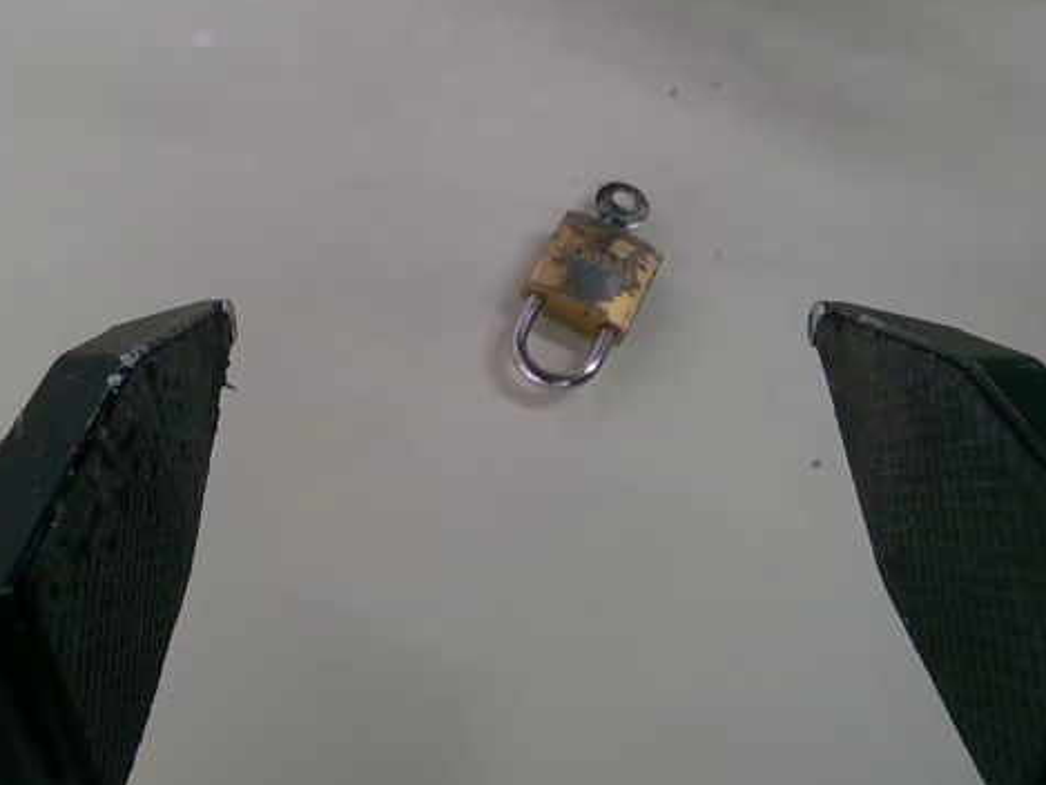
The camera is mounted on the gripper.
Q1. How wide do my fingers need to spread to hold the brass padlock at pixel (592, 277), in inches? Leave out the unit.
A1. 0.9

